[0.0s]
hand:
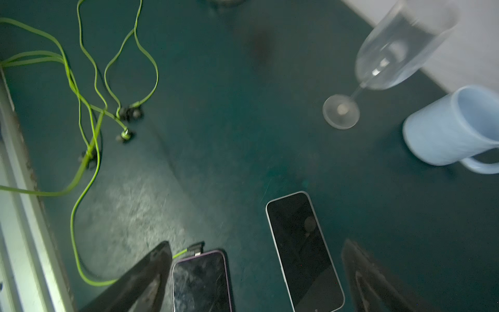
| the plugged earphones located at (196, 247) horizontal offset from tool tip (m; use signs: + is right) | -0.08 |
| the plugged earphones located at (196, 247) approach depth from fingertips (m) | 0.11 |
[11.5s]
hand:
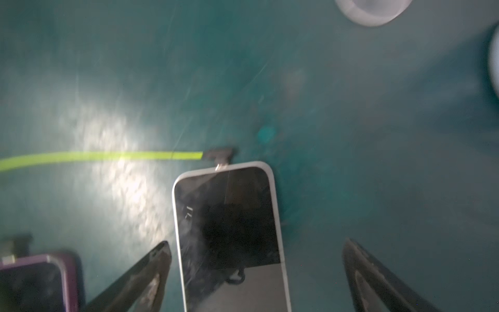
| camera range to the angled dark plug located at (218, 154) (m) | 0.14 |
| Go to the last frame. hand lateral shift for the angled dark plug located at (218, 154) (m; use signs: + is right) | -0.03 |
